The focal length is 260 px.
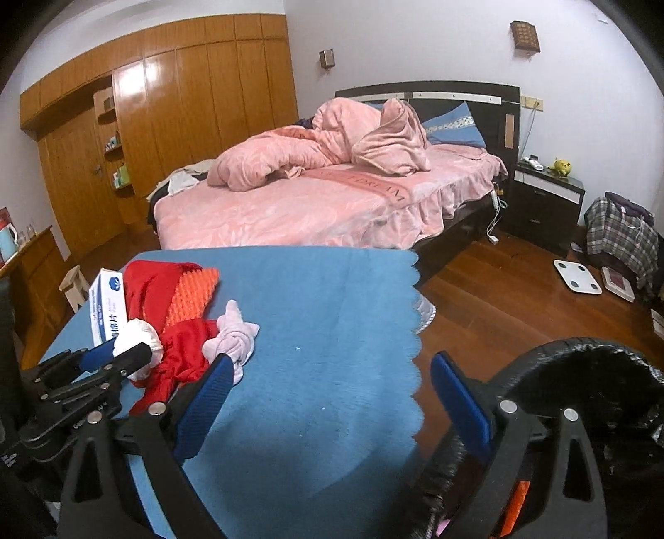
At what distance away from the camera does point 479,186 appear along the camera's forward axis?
110.3 cm

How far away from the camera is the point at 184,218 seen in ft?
2.457

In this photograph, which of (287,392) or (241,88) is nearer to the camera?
(287,392)

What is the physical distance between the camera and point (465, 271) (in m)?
1.116

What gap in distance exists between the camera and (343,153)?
1.076 m

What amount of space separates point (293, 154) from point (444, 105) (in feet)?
4.817

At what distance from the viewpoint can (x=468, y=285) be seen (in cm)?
104.2

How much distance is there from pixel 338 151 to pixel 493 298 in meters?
0.967

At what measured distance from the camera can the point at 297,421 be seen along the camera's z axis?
17.2cm

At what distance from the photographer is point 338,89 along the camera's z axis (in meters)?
2.283

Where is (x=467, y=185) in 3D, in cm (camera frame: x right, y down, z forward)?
(65.3, -47.3, 104.6)

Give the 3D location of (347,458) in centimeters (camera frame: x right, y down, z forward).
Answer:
(1.1, 12.1, 14.6)

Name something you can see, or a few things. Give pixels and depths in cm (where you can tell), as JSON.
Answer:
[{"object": "black-lined trash bin", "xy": [589, 410]}, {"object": "pink bed", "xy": [332, 199], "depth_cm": 72.6}, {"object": "checked bag", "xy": [623, 231]}, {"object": "dark nightstand", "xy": [544, 203], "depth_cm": 106.8}, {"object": "white scale", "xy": [577, 282]}]

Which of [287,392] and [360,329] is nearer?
[287,392]

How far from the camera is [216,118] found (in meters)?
2.351

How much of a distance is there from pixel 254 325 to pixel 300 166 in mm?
949

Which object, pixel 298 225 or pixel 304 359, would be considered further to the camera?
pixel 298 225

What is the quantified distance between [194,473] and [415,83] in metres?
2.510
